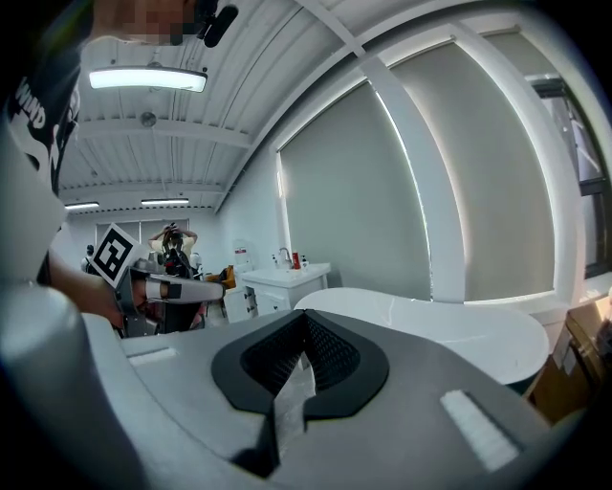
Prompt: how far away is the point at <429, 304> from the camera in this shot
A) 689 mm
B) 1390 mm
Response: A) 689 mm

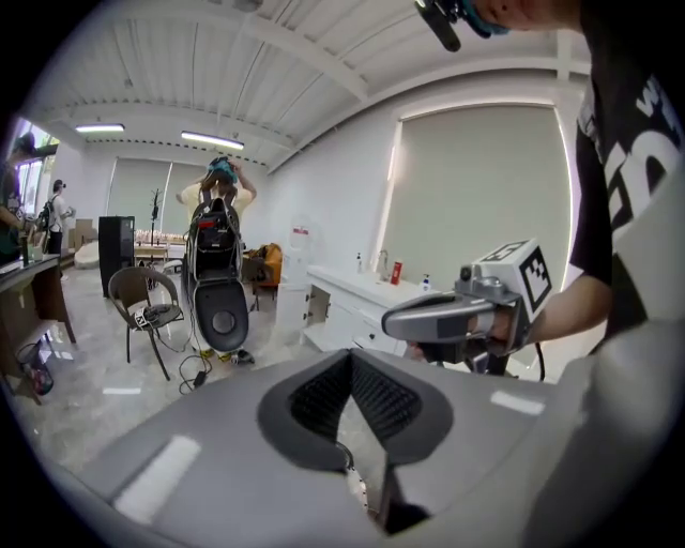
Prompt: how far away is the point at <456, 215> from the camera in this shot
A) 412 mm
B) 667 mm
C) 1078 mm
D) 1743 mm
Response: C) 1078 mm

